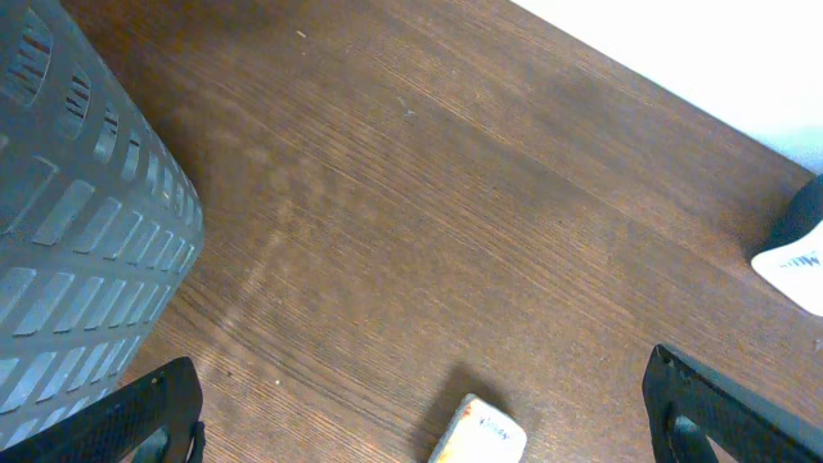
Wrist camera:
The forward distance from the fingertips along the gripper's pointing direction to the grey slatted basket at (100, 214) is 93 millimetres.
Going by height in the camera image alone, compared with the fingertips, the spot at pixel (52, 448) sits lower.
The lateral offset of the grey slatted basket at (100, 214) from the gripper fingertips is 134 millimetres left.
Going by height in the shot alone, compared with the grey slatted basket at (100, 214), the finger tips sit lower.
